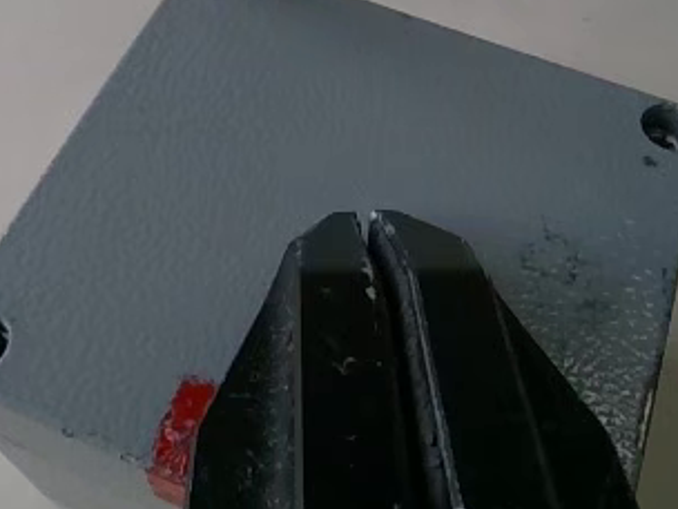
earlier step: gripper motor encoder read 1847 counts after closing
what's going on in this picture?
a black two-jawed gripper is over a grey, box-like object with a red mark near one edge, on a pale surface.
Does the camera see the point at pixel column 344, row 135 from a shorter distance than the point at column 328, row 300? True or false?
false
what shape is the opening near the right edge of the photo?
roughly round
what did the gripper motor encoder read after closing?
it read 1847 counts.
Which one is closer up, the point at column 614, row 472 or the point at column 273, row 215?
point at column 614, row 472
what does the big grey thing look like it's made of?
painted metal, by the look of it
